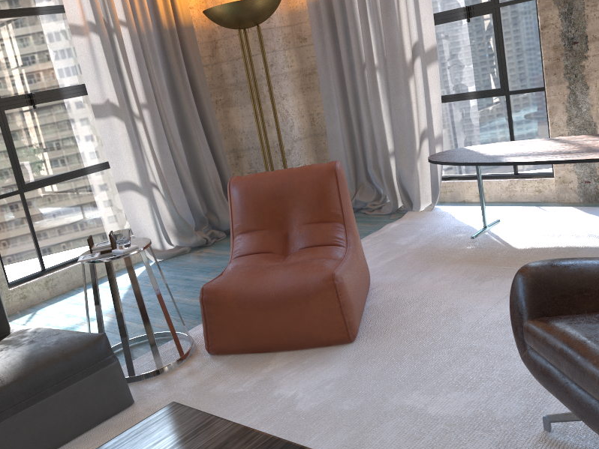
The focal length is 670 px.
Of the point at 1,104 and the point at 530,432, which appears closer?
the point at 530,432

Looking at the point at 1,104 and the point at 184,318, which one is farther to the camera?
the point at 1,104

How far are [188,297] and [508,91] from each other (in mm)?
2751

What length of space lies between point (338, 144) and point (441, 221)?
1.28 meters

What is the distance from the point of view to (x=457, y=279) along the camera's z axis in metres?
3.68

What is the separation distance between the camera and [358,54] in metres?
5.31

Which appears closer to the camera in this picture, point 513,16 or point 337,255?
point 337,255

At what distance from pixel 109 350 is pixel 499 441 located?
5.34 ft

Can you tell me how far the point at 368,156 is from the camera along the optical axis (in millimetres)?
5469

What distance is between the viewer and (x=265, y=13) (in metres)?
4.91

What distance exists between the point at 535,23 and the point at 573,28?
303 mm

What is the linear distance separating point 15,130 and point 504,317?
3565 mm

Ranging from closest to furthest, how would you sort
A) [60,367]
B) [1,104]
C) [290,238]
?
[60,367] → [290,238] → [1,104]

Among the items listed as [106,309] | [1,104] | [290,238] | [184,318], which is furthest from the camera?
[1,104]

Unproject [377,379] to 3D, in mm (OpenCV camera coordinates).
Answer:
(319, 640, 2757)

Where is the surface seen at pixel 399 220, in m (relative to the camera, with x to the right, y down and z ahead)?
(0.77, -0.03, 5.17)

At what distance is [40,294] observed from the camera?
481 cm

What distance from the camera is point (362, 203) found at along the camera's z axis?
5.65 m

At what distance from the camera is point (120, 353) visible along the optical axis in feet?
11.7

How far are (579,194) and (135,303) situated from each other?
10.3 ft

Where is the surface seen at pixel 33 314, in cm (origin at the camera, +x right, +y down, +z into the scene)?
(-184, 62, 455)

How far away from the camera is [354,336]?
124 inches

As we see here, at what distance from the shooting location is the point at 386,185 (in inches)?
211
